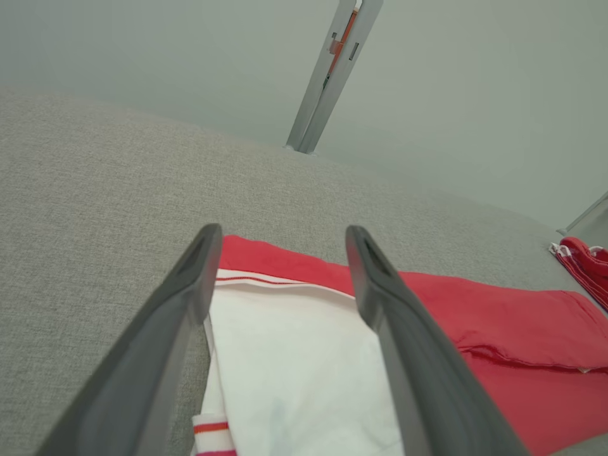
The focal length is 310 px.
Operator: Which has the larger distance to the camera, the white sleeve near (287, 354) or the point at (510, 137)? Return JSON.
Robot: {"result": "point at (510, 137)"}
Operator: What's the length of the vector from the point at (510, 137) to the white sleeve near (287, 354) (centimeters)? Return JSON.
Robot: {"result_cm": 90.6}
Operator: For this image, is the point at (129, 45) less than 34 cm away from the camera? Return JSON.
Robot: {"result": false}
Operator: Please tell me the depth of the point at (256, 30) as seen from the camera. Report lengths in centimeters. Return JSON.
Robot: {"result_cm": 58.3}
